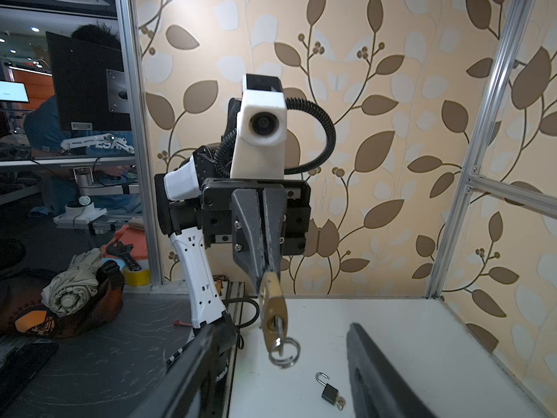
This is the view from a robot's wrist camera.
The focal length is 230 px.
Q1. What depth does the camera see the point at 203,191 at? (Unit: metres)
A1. ~0.200 m

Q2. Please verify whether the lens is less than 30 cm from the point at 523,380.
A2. no

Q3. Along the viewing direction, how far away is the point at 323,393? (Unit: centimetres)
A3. ~52.7 cm

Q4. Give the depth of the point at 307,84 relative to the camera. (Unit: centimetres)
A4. ~66.5 cm

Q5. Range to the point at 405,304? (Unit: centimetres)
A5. ~81.8 cm

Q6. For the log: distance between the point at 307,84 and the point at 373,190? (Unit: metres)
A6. ~0.380 m

